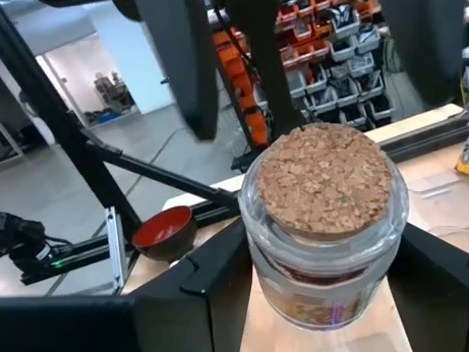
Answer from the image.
<question>Which side, right or left, should the arm veer to avoid clipping the cork lid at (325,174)?
[a] left [b] right</question>
<answer>a</answer>
<question>Pushing it toward the image centre, which direction does the cork lid go: left or right?
[a] right [b] left</question>
<answer>b</answer>
